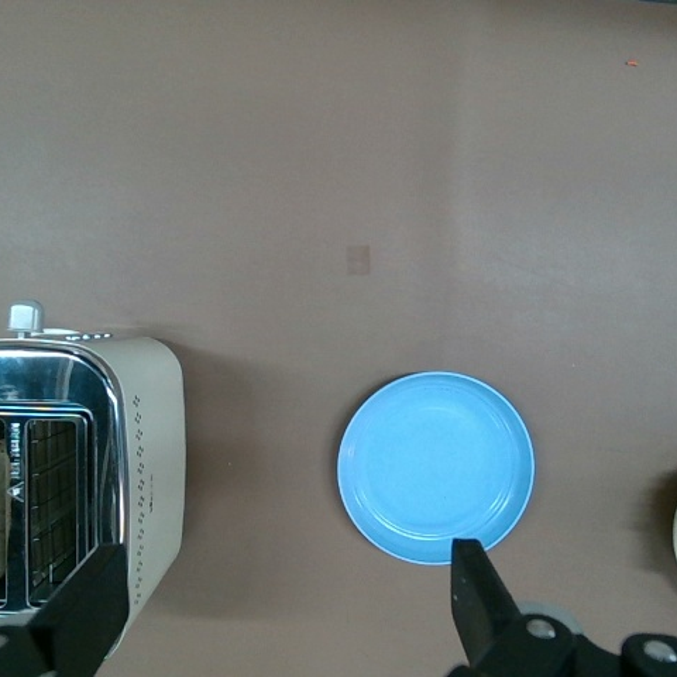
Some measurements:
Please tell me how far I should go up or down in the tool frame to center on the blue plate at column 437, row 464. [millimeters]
You'd move 98 millimeters down.

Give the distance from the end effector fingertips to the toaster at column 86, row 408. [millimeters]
Looks like 277 millimeters.

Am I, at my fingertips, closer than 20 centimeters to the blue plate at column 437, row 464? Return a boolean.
False

